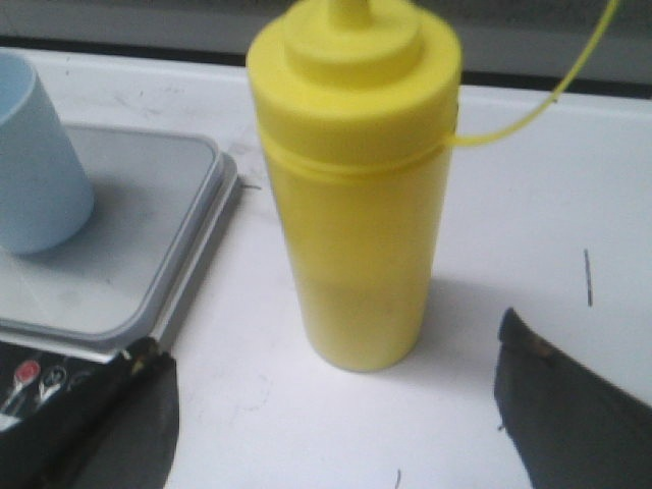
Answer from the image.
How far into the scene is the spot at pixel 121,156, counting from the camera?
Somewhere near 30.8 cm.

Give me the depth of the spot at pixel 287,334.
I'd estimate 26.4 cm.

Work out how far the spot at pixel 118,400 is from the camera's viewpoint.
About 9.0 cm.

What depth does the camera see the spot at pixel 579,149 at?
Estimated at 33.8 cm.

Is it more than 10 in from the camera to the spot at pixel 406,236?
no

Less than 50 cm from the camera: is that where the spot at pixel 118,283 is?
yes

